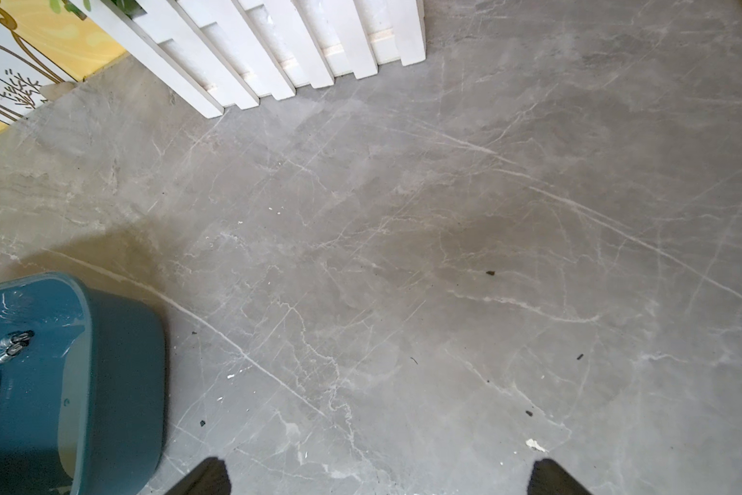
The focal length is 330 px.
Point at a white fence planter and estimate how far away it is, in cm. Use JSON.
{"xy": [229, 51], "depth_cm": 24.2}
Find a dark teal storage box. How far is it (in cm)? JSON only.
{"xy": [8, 478], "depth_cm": 28.8}
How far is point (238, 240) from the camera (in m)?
0.27
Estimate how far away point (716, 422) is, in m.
0.16
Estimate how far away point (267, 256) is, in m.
0.26
